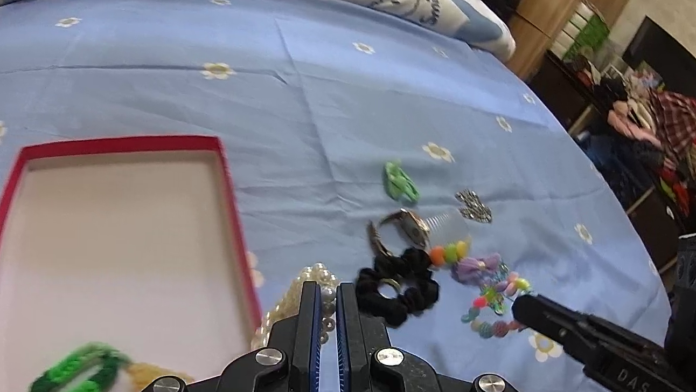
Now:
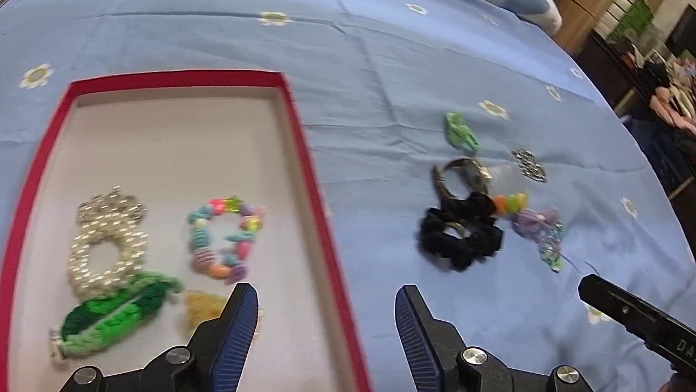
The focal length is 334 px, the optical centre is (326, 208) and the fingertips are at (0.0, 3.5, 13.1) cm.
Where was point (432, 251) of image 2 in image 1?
[364, 311]
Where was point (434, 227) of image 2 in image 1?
[365, 289]
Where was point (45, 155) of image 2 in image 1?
[1, 221]
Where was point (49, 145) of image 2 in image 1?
[4, 211]
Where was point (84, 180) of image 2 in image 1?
[38, 248]
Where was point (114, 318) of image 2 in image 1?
[74, 391]
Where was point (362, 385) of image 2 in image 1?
out of view
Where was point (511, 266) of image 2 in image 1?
[450, 317]
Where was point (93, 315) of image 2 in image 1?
[54, 384]
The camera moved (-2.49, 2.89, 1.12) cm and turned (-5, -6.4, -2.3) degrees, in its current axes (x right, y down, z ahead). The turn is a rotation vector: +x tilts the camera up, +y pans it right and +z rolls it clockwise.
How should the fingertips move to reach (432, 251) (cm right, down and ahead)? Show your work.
Match in image 1: (364, 311)
Lens distortion: too large to triangulate
Estimated depth ≈ 25.0 cm
Right of the camera ≈ 8.2 cm
Down from the camera ≈ 3.4 cm
From the fingertips = (right, down, depth) - fingertips = (8.2, 3.4, 25.0) - (0.0, 3.5, 13.1) = (8.2, -0.1, 11.9) cm
Between the fingers? no
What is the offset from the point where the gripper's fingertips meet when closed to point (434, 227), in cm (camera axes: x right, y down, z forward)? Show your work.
Match in image 1: (365, 289)
Lens distortion: small
Without the rotation = (365, 289) rotated by (5, 6.4, 2.3) degrees = (400, 262)
Parallax in y = 262 - 227 = 35 px
Pixels from centre = 262 - 208 = 54 px
Depth = (focal length · move down - pixels from centre · move ahead) / parallax = (334 · 2.89 - 54 · 1.12) / 35 = (965.26 - 60.48) / 35 = 904.78 / 35 = 25.9 cm
Right of the camera ≈ 8.7 cm
Down from the camera ≈ 1.5 cm
From the fingertips = (right, down, depth) - fingertips = (8.7, 1.5, 25.9) - (0.0, 3.5, 13.1) = (8.7, -2.0, 12.8) cm
Between the fingers? no
